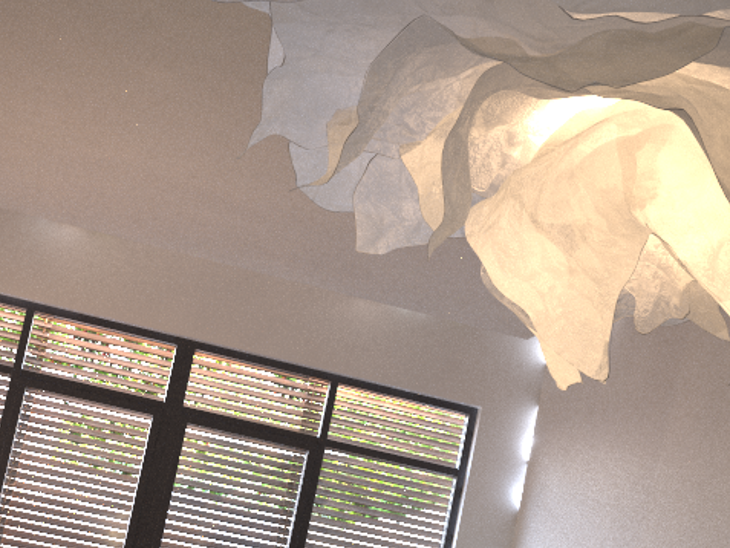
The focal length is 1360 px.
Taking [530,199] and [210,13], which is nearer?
[530,199]

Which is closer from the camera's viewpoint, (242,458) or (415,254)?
(415,254)

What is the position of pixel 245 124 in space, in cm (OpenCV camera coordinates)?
(-59, -73, 692)

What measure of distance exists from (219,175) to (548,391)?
361 centimetres

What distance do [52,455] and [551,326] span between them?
860 cm

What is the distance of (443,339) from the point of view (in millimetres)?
10362

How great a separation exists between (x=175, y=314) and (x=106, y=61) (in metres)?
3.70

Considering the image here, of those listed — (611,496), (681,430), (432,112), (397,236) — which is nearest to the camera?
(432,112)

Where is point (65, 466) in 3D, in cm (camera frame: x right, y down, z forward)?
(-218, 138, 974)

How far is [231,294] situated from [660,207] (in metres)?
8.61

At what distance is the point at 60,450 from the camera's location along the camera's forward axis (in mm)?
9766

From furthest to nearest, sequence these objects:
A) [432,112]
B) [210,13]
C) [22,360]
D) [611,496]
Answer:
[22,360], [611,496], [210,13], [432,112]

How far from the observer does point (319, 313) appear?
10.2 m

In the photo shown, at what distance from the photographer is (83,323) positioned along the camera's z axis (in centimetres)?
997

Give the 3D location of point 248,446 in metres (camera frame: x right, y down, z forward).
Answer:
(-0.87, 1.28, 10.05)

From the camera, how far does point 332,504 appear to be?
397 inches

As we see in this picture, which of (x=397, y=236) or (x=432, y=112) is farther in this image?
(x=397, y=236)

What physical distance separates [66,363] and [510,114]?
28.1ft

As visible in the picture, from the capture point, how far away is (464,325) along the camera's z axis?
34.2 feet

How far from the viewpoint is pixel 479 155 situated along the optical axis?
6.05 ft

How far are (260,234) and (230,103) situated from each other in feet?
7.31

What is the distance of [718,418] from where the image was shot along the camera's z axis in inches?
287

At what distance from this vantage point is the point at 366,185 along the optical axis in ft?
6.47
